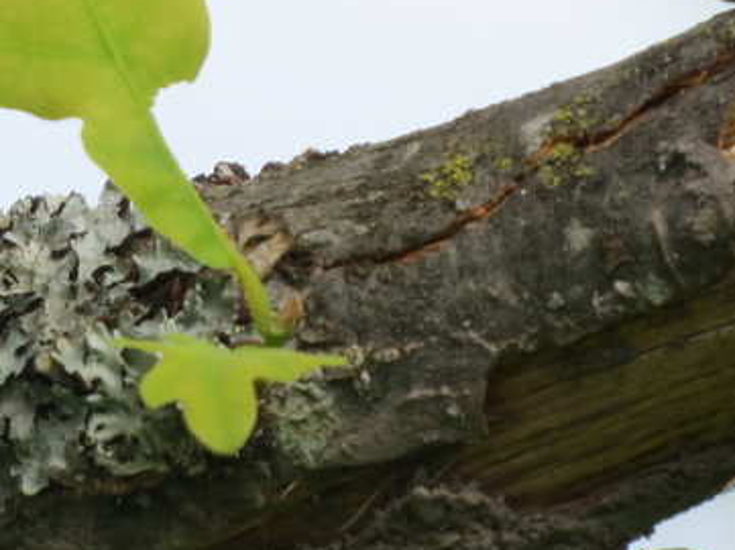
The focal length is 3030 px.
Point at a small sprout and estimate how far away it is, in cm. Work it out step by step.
Pixel: (216, 381)
Opposite edges: (139, 383), (347, 363)
Apparent size = √((347 − 139)² + (383 − 363)²) = 209 px
Real size ≈ 1.4 cm
Depth = focal length × real size ÷ apparent size = 3030 × 1.4 ÷ 209 = 20.3 cm
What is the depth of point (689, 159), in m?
0.210
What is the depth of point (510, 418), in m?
0.214
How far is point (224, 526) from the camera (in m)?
0.214
